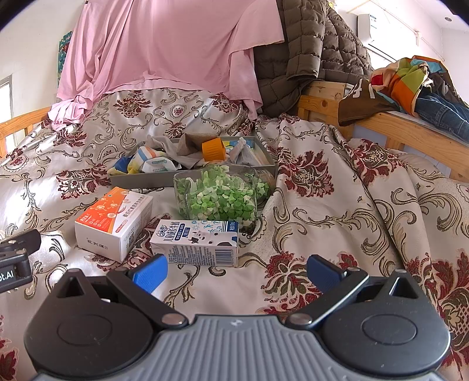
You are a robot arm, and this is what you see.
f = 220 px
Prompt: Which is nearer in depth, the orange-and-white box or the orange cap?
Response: orange-and-white box

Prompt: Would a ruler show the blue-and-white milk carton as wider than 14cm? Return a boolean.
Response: False

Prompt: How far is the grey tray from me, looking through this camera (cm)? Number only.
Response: 41.2

